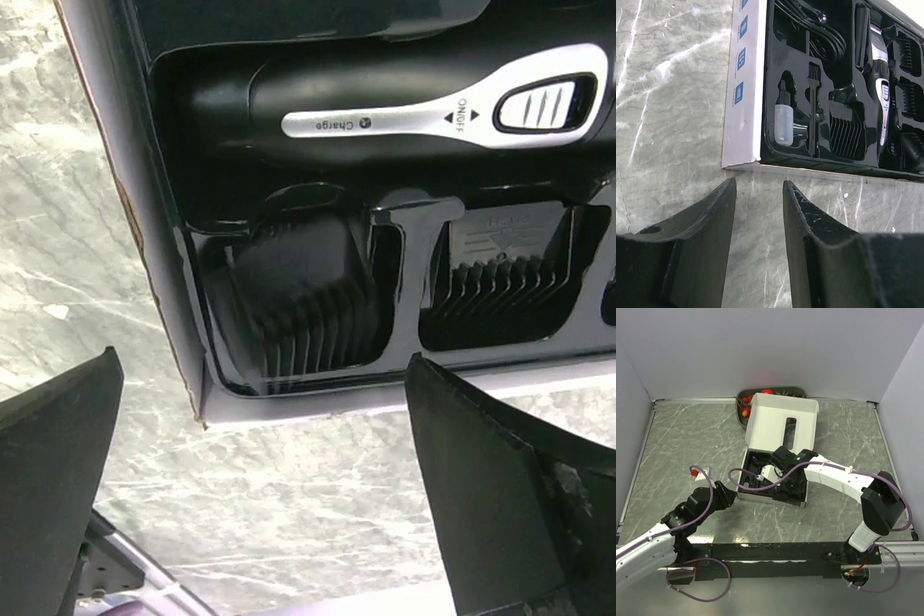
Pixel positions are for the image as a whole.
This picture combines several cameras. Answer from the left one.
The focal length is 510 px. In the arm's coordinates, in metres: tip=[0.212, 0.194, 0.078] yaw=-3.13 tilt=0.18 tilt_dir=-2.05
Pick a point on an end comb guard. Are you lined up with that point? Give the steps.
End comb guard: at (303, 288)
Where the gripper would land: (258, 323)
Gap right in the picture ≈ 0.014 m
Gap up in the picture ≈ 0.013 m
Picture right, in the arm's axes = (cos(yaw), sin(yaw)) = (cos(-3.13), sin(-3.13)) = (-1.000, -0.012)
Picture up, in the arm's axes = (-sin(yaw), cos(yaw)) = (0.012, -1.000)
Move = gap right × picture right + gap up × picture up = 0.014 × (-1.000, -0.012) + 0.013 × (0.012, -1.000) = (-0.014, -0.013) m
Target = tip + move = (0.212, 0.194) + (-0.014, -0.013) = (0.198, 0.181) m
Distance to move = √((-0.014)² + (-0.013)²) = 0.019 m
Lined up (within 0.02 m)? 0.019 < 0.02, so yes
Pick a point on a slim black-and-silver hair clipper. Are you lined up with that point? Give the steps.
Slim black-and-silver hair clipper: at (423, 98)
Where the gripper would land: (258, 323)
Gap right in the picture ≈ 0.041 m
Gap up in the picture ≈ 0.072 m
Picture right, in the arm's axes = (cos(yaw), sin(yaw)) = (cos(-3.13), sin(-3.13)) = (-1.000, -0.012)
Picture up, in the arm's axes = (-sin(yaw), cos(yaw)) = (0.012, -1.000)
Move = gap right × picture right + gap up × picture up = 0.041 × (-1.000, -0.012) + 0.072 × (0.012, -1.000) = (-0.040, -0.072) m
Target = tip + move = (0.212, 0.194) + (-0.040, -0.072) = (0.172, 0.122) m
Distance to move = √((-0.040)² + (-0.072)²) = 0.082 m
Lined up (within 0.02 m)? 0.082 ≥ 0.02, so no
